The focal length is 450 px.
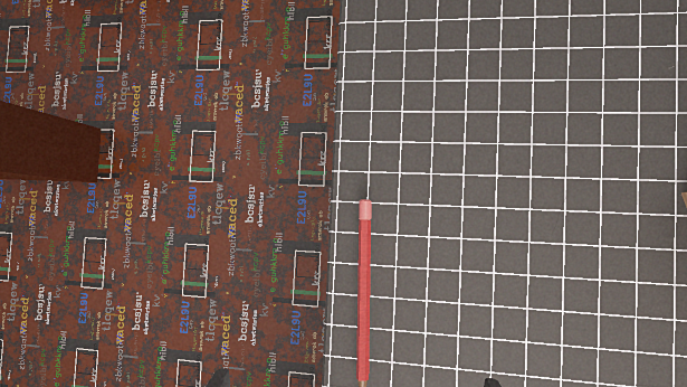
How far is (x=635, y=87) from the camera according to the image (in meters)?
0.303

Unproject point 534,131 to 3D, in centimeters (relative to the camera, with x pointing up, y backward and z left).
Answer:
(4.3, -31.2, -13.3)

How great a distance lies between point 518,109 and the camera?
315 mm

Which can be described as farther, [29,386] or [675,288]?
[29,386]

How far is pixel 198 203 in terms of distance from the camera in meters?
1.260

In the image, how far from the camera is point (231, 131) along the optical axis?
49.39 inches

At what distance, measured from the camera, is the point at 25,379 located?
1.324 m

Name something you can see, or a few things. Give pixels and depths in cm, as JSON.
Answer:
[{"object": "pencil", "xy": [363, 294], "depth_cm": 31.8}]

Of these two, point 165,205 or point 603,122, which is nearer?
point 603,122

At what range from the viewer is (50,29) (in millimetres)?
1377

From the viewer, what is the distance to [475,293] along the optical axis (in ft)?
1.028

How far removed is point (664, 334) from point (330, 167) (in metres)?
0.954

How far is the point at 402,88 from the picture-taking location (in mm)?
330

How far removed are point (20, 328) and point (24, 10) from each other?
3.175 feet

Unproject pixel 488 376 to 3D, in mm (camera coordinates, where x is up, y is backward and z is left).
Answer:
(-125, -309, -100)

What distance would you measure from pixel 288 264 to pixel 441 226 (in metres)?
0.926

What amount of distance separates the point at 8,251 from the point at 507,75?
1.555 metres
